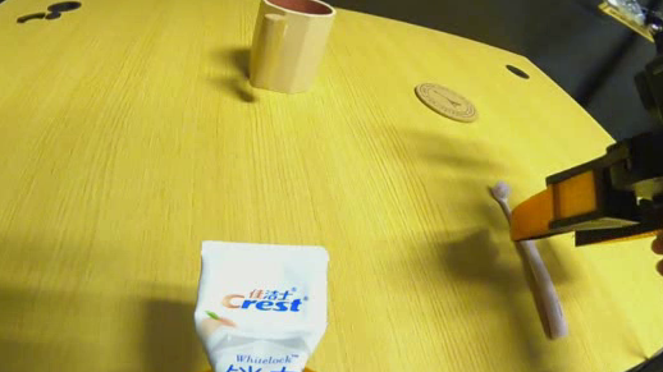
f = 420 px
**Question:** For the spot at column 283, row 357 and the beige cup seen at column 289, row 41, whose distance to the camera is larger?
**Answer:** beige cup seen at column 289, row 41

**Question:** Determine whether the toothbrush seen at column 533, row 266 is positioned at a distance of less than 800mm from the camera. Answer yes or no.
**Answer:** Yes.

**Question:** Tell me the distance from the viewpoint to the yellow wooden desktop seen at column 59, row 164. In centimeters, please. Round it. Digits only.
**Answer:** 26

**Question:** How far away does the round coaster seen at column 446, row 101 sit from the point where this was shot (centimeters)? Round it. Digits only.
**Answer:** 53

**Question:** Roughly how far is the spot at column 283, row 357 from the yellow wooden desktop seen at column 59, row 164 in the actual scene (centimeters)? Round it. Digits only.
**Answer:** 25

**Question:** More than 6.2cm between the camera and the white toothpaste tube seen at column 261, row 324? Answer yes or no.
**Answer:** Yes.

